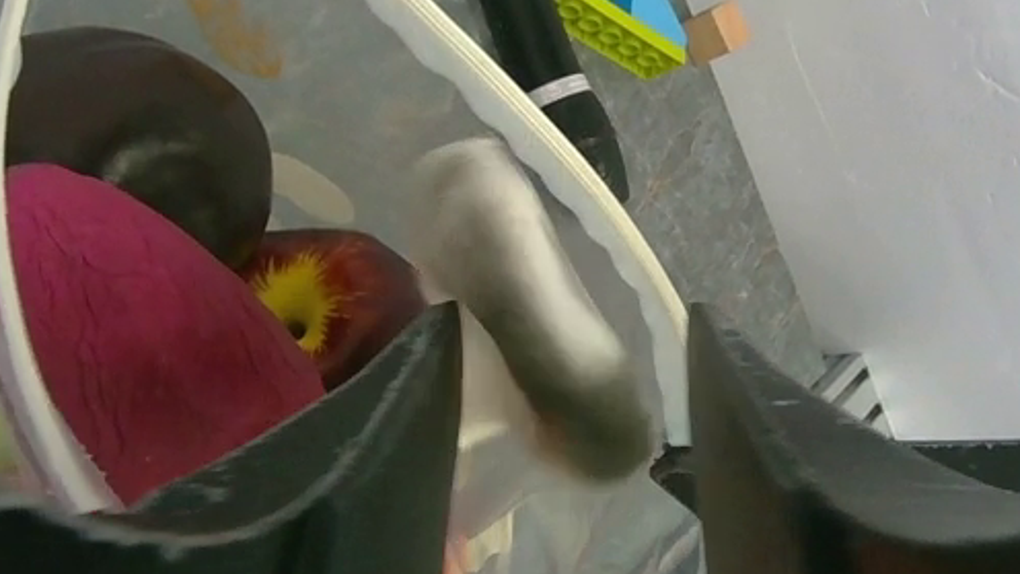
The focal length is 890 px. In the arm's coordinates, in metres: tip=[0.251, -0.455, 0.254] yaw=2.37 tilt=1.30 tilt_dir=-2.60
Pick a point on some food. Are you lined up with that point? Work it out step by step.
Food: pixel (334, 280)
Where the gripper would land if lowered vertically: (124, 423)
Offset right in the image: about -0.007 m (measured in the arm's xy plane; from this camera angle, the point appears right of the landing spot)
Offset up in the image: about 0.021 m
Image right, in the arm's axes = (cos(yaw), sin(yaw)) = (cos(2.37), sin(2.37)) = (-0.717, 0.697)
Image up, in the arm's axes = (-sin(yaw), cos(yaw)) = (-0.697, -0.717)
Move = offset right * image right + offset up * image up = -0.007 * (-0.717, 0.697) + 0.021 * (-0.697, -0.717) = (-0.010, -0.020) m
Goal = tip + move = (0.251, -0.455) + (-0.010, -0.020) = (0.241, -0.475) m
Length of the move = sqrt((-0.010)^2 + (-0.020)^2) = 0.022 m
Lined up (within 0.02 m)? 0.022 >= 0.02, so no
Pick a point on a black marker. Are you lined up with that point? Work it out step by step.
Black marker: pixel (533, 50)
Where the gripper would land if lowered vertically: (124, 423)
Offset right in the image: about 0.158 m
Offset up in the image: about 0.193 m
Image right, in the arm's axes = (cos(yaw), sin(yaw)) = (cos(2.37), sin(2.37)) = (-0.717, 0.697)
Image up, in the arm's axes = (-sin(yaw), cos(yaw)) = (-0.697, -0.717)
Move = offset right * image right + offset up * image up = 0.158 * (-0.717, 0.697) + 0.193 * (-0.697, -0.717) = (-0.248, -0.028) m
Goal = tip + move = (0.251, -0.455) + (-0.248, -0.028) = (0.003, -0.483) m
Length of the move = sqrt((-0.248)^2 + (-0.028)^2) = 0.250 m
Lined up (within 0.02 m)? 0.250 >= 0.02, so no
